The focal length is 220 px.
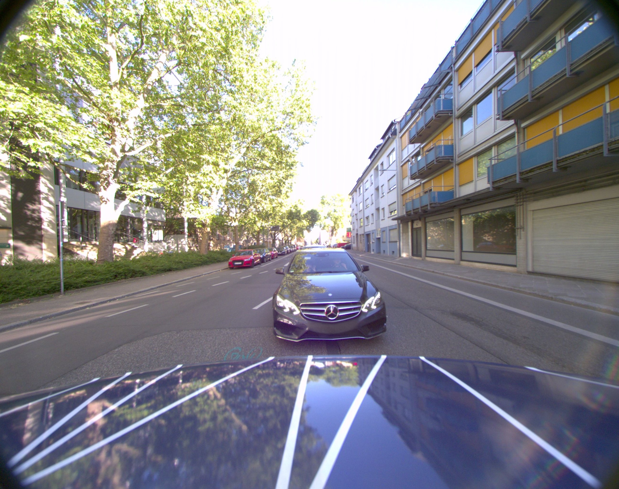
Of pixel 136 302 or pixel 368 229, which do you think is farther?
pixel 368 229

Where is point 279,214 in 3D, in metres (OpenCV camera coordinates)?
(-5.54, -5.77, 38.97)

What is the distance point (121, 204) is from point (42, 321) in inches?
283

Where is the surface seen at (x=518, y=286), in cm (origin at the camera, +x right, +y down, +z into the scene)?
(721, 139, 755)

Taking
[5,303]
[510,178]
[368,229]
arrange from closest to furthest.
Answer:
[5,303]
[510,178]
[368,229]

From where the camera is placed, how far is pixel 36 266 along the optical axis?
323 inches

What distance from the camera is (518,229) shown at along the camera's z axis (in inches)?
355

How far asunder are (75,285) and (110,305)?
7.41 feet

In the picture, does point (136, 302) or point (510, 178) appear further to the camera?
point (510, 178)

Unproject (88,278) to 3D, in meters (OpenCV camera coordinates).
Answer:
(-8.85, 1.25, 8.66)

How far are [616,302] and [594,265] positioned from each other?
2115 mm

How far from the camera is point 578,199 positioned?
7.11 m

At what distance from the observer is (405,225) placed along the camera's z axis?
2083 cm

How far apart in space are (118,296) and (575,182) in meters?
16.3

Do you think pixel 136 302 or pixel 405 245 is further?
pixel 405 245

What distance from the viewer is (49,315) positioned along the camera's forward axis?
19.5ft

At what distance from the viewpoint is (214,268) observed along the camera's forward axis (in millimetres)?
17084

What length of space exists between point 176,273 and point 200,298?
791 centimetres

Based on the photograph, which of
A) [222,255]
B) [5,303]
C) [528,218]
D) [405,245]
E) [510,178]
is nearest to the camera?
[5,303]

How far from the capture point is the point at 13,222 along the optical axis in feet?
40.0

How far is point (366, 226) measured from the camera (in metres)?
35.5

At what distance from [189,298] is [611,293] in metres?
12.8

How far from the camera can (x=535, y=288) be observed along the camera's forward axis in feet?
23.6
